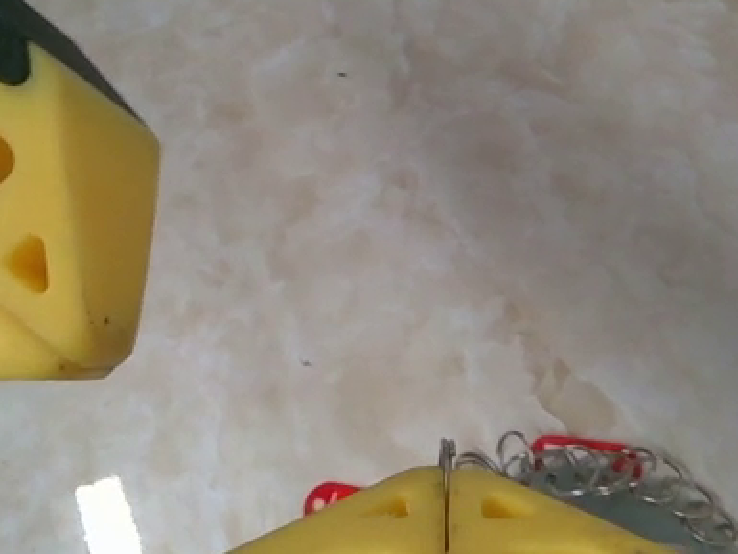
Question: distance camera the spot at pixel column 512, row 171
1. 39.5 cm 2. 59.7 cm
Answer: 1

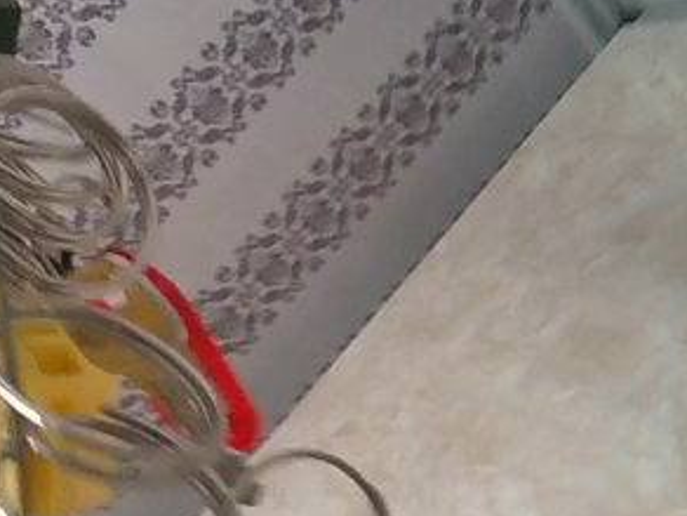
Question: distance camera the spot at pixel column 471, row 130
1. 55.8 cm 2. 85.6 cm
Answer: 2

